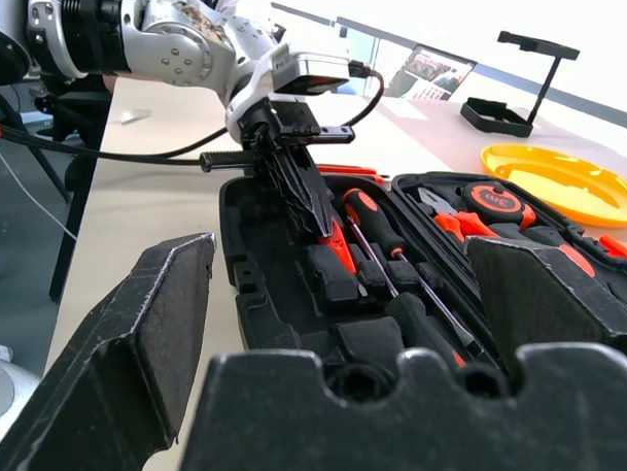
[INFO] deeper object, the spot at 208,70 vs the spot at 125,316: the spot at 208,70
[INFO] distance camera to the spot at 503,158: 21 inches
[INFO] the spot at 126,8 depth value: 11 inches
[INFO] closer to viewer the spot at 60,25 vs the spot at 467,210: the spot at 60,25
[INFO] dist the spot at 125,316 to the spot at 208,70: 12 inches
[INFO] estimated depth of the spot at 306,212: 11 inches
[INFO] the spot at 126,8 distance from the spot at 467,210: 12 inches
